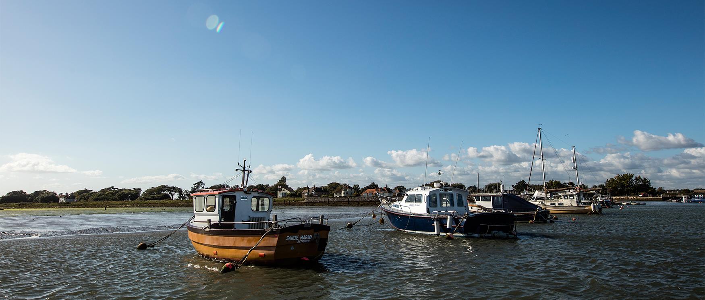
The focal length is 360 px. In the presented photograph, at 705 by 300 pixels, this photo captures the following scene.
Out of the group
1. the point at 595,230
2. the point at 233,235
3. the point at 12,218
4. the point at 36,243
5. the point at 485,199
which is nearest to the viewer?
the point at 233,235

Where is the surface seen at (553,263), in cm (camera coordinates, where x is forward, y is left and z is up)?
(1580, -874, -492)

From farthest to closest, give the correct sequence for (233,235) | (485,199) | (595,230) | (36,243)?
1. (485,199)
2. (595,230)
3. (36,243)
4. (233,235)

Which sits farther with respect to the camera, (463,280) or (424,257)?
(424,257)

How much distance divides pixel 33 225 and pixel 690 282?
52921 millimetres

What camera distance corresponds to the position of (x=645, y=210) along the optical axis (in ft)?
204

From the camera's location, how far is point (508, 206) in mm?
38281

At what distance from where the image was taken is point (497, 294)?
439 inches

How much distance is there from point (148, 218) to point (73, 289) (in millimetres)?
44154

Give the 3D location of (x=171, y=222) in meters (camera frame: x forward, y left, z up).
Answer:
(42.47, 21.11, -8.52)

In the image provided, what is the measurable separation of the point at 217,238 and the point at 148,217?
149 feet

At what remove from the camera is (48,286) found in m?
12.5

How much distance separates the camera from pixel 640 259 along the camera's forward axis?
16516 millimetres

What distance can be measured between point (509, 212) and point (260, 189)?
16293 millimetres

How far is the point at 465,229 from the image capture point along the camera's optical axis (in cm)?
2380

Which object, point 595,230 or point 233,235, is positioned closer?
point 233,235

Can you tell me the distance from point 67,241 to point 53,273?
43.9 ft

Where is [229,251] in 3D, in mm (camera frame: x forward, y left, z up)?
(15109, 5099, -4220)

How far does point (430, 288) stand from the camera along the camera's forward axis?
12.0m

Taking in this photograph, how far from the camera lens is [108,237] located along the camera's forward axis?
2728 cm

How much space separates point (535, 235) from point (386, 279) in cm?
1735

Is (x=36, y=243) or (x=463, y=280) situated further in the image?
(x=36, y=243)

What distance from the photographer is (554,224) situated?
3497 centimetres
